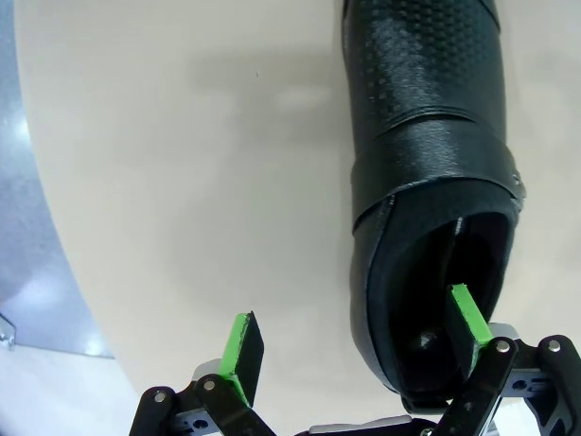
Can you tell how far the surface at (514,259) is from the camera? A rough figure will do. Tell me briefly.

In this image, the depth of the surface at (514,259) is roughly 9 inches.

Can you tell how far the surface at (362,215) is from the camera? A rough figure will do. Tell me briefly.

In this image, the depth of the surface at (362,215) is roughly 5 inches.

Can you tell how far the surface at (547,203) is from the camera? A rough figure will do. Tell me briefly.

In this image, the depth of the surface at (547,203) is roughly 8 inches.

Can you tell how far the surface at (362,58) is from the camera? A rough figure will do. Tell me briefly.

In this image, the depth of the surface at (362,58) is roughly 5 inches.

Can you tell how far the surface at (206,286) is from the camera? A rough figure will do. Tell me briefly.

In this image, the depth of the surface at (206,286) is roughly 9 inches.

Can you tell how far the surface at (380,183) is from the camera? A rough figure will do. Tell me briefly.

In this image, the depth of the surface at (380,183) is roughly 5 inches.

